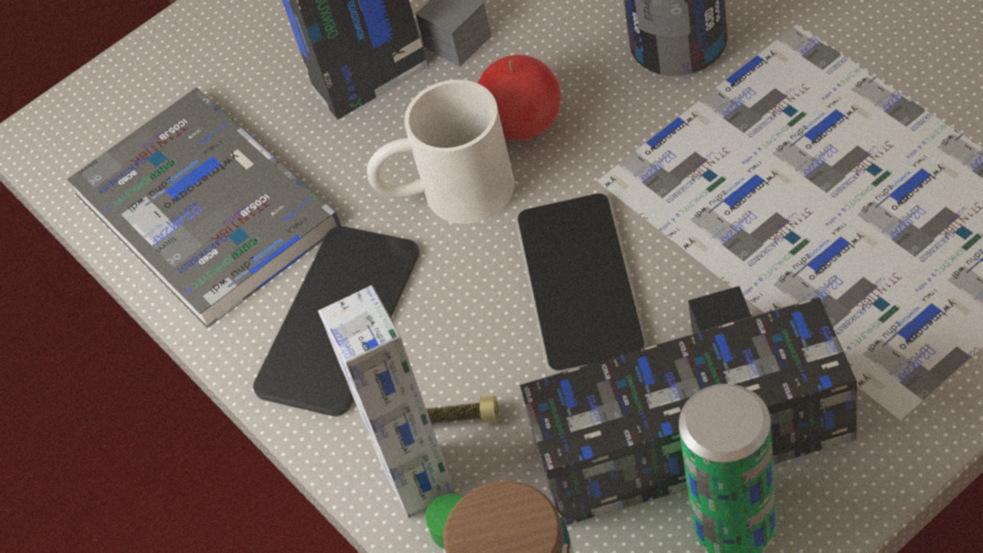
the point at x=169, y=363 range from camera = 7.2ft
depth of the can at x=729, y=469 = 3.5ft
the book at x=203, y=206 distance from lens = 4.5ft
